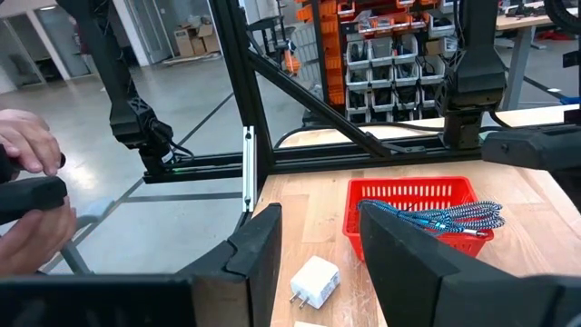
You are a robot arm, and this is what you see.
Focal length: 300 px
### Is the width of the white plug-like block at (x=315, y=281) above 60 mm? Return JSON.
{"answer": false}

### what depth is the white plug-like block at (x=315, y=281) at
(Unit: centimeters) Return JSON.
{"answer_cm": 32.3}

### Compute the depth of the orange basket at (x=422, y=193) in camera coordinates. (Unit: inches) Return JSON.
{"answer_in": 15.9}

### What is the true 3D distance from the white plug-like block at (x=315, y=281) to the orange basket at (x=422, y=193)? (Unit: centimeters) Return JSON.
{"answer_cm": 19.5}

